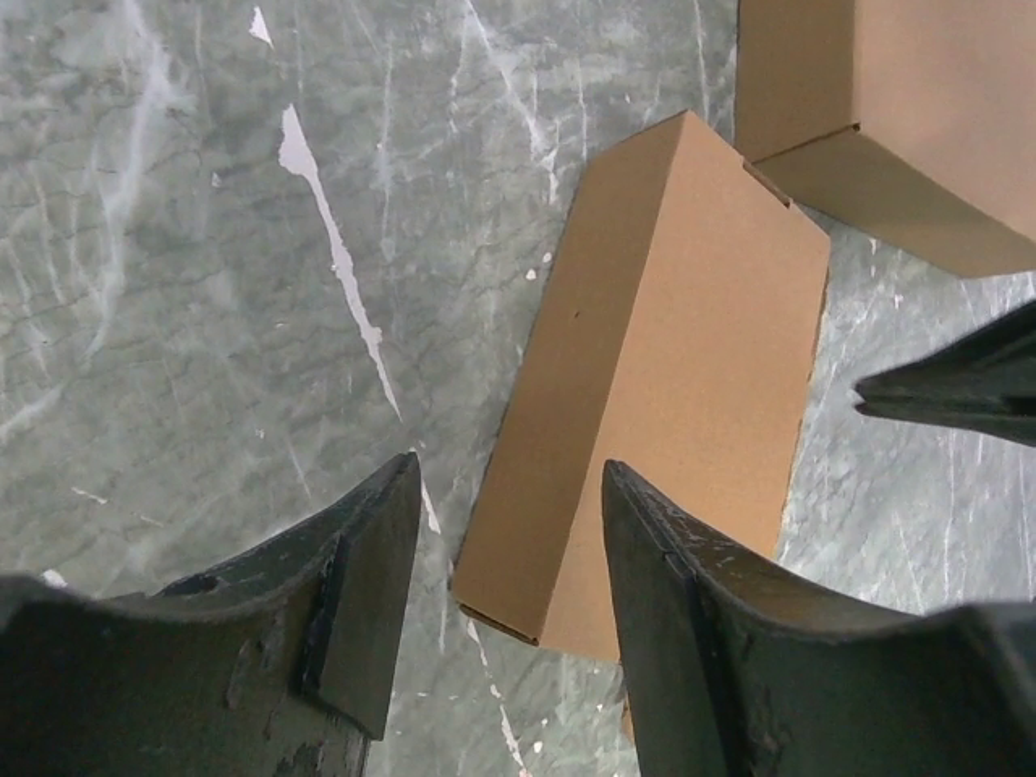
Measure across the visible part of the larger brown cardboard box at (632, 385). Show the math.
Actual span ~ 10.6 cm
Edge pixels: (527, 351), (795, 438)
Apparent span = sqrt((795 - 527)**2 + (438 - 351)**2) = 282 px
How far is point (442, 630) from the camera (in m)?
0.215
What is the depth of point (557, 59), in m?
0.252
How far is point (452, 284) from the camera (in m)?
0.222
